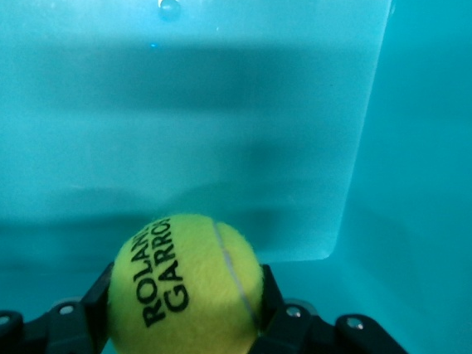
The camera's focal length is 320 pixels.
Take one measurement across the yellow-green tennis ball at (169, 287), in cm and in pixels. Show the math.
True size ≈ 5.9 cm
Edges: (109, 287), (262, 287)
Size in pixels = 262 - 109 = 153 px
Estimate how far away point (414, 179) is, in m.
0.160
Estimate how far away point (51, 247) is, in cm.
19.1
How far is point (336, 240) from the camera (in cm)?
22.2
